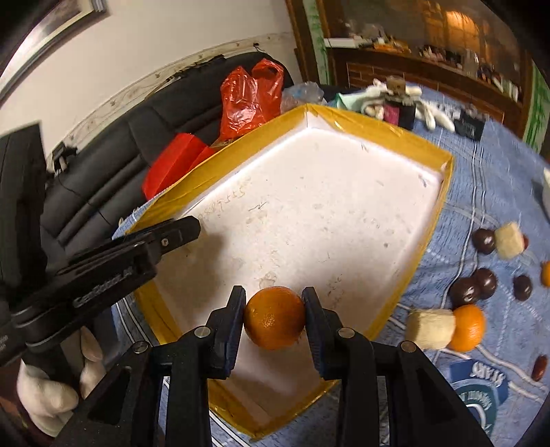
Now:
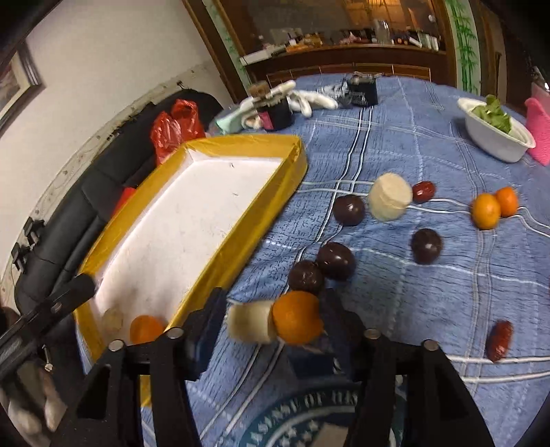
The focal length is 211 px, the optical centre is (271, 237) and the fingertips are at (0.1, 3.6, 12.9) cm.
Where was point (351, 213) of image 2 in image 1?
[488, 245]
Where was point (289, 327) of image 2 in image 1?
[469, 338]
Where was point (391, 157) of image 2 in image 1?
[502, 202]
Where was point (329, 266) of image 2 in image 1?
[484, 287]
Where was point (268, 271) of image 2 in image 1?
[435, 279]
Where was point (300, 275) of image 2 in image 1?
[469, 290]
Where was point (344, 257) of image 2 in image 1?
[493, 283]
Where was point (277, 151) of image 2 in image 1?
[423, 157]
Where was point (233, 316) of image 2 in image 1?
[423, 321]
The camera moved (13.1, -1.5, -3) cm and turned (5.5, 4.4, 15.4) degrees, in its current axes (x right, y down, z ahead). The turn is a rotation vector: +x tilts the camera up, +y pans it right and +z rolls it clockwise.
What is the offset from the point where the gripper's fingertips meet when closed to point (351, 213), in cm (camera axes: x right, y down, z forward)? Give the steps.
Same point in image 1: (488, 245)
Lens distortion: too large to triangulate
Depth: about 16.7 cm
Right of the camera: about 6.7 cm
Down from the camera: about -2.0 cm
From the fingertips = (right, down, depth) - fingertips = (6.7, -2.0, 16.7) - (0.1, 3.6, 12.9) = (6.6, -5.6, 3.8) cm
If I closed now, would that point be between the fingertips? no
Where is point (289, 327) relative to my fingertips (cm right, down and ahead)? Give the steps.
Same point in image 1: (469, 338)
Lens distortion: too large to triangulate
Depth: about 11.4 cm
Right of the camera: about 1.0 cm
Down from the camera: about 5.3 cm
From the fingertips = (right, down, depth) - fingertips = (1.0, 5.3, 11.4) - (0.1, 3.6, 12.9) = (0.9, 1.7, -1.5) cm
If I closed now, would that point be between the fingertips? maybe
